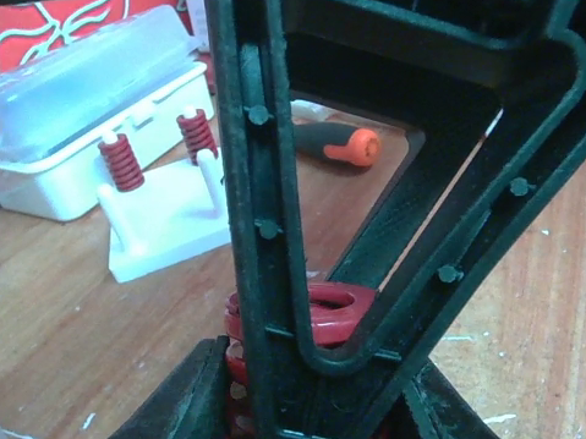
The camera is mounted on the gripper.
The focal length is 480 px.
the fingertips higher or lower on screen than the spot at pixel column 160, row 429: Higher
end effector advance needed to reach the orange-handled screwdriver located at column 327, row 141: 35 cm
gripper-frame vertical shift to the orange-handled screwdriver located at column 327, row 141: 8 cm down
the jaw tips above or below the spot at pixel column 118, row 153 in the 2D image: Below
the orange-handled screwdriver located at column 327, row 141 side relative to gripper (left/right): Right
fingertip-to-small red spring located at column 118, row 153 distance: 41 cm
